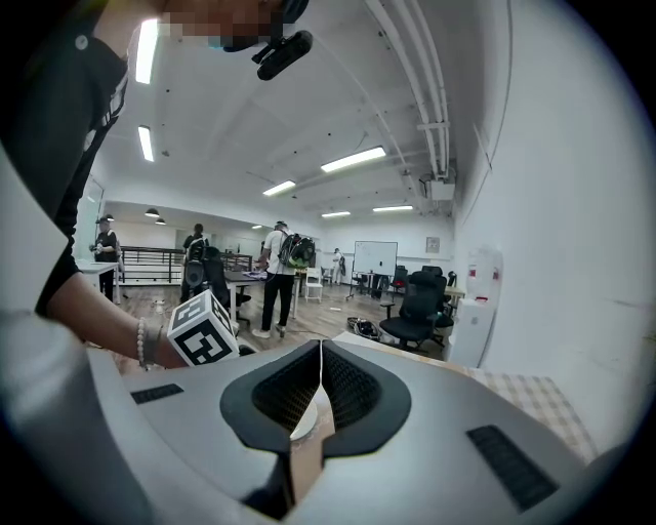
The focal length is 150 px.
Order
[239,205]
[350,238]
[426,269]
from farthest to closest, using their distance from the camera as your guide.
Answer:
[350,238] → [239,205] → [426,269]

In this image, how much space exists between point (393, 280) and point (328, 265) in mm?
2591

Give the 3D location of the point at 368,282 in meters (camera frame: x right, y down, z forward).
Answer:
(1.613, 0.778, 5.792)

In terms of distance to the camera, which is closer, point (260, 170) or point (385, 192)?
point (260, 170)

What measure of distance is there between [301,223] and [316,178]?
1.960 m

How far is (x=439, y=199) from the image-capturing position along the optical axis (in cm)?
321.0

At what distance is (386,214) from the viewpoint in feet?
18.393

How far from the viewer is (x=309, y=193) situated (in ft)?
16.593

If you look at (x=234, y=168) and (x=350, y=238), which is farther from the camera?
(x=350, y=238)

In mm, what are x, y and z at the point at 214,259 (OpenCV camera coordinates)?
(-1381, -29, 1670)

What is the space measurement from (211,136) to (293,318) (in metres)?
4.353

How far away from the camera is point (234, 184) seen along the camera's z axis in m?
4.181

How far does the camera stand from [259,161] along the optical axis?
343.3 centimetres

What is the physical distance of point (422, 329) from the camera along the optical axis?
4.798 ft

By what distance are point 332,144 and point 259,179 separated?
2706 mm

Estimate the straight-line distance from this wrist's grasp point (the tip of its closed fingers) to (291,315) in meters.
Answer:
3.037

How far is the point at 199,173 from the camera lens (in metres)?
3.469

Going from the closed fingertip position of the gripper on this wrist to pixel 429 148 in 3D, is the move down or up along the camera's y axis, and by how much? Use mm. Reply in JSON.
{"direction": "up", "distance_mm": 1685}

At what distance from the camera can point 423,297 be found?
1.693 metres

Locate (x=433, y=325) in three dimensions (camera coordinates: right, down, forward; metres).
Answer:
(1.077, 0.640, 1.319)

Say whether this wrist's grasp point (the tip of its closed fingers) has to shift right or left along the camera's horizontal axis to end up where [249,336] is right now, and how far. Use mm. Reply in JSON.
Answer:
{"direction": "left", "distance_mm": 1075}

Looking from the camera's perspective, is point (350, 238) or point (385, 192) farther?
point (350, 238)

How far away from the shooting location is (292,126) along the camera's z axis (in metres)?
2.368

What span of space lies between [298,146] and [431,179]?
294.1 centimetres

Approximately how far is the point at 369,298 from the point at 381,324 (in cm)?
325.8

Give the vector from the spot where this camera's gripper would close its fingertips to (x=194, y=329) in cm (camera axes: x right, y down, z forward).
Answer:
(-14.6, 2.5, 3.2)

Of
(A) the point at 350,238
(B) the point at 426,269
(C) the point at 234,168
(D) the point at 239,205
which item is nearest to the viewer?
(B) the point at 426,269
